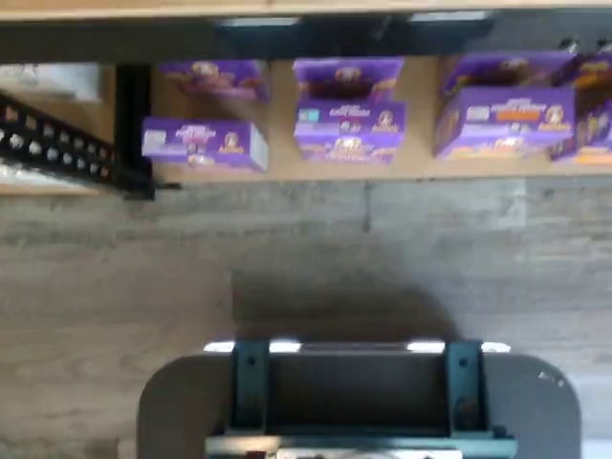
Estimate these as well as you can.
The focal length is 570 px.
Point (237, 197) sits 102.0 cm from the camera.
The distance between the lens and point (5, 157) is 58.3 cm.
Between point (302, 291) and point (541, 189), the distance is 44.5 cm.
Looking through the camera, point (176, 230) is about 102.6 cm away.
